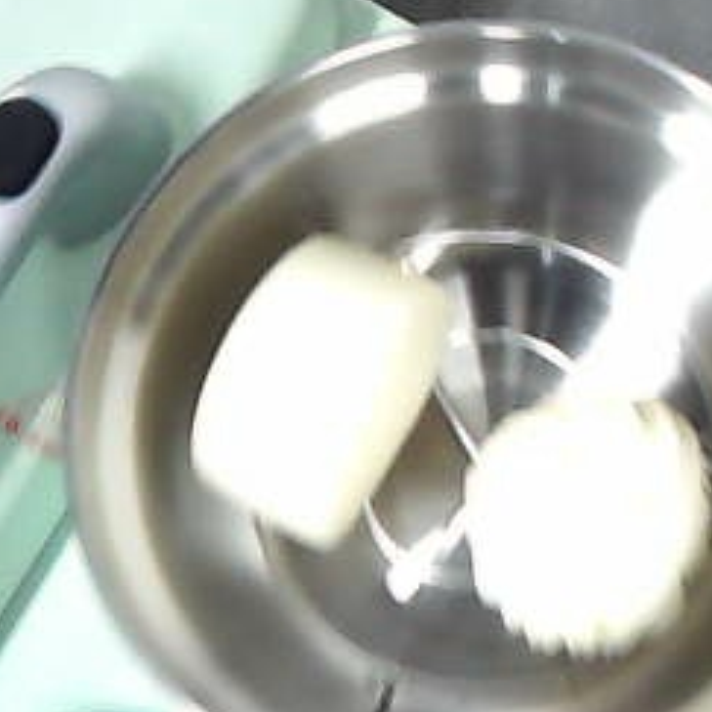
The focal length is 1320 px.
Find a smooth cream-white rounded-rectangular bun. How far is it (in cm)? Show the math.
Location: (326, 364)
Endpoints: (250, 508), (383, 260)
Size in pixels = √((383 - 250)² + (508 - 260)²) = 281 px
True size ≈ 5.7 cm
Distance = focal length × true size / size in pixels = 1320 × 5.7 / 281 = 26.8 cm
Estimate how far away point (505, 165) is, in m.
0.267
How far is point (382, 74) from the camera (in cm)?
24.9
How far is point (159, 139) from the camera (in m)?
0.292
